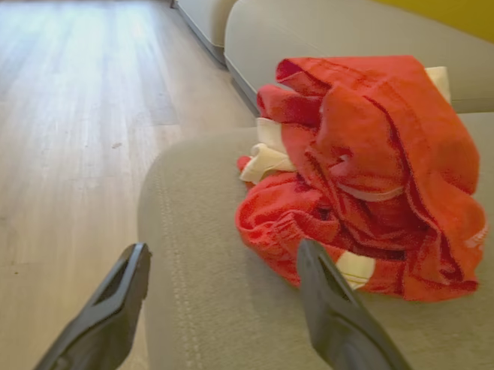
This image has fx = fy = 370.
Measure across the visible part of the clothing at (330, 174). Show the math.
Physical span ≈ 19.7 cm
Opposite edges: (240, 171), (477, 181)
Apparent span = √((477 - 240)² + (181 - 171)²) = 237 px
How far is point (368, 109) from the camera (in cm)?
22.6
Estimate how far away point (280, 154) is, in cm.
33.3
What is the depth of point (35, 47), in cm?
202.6
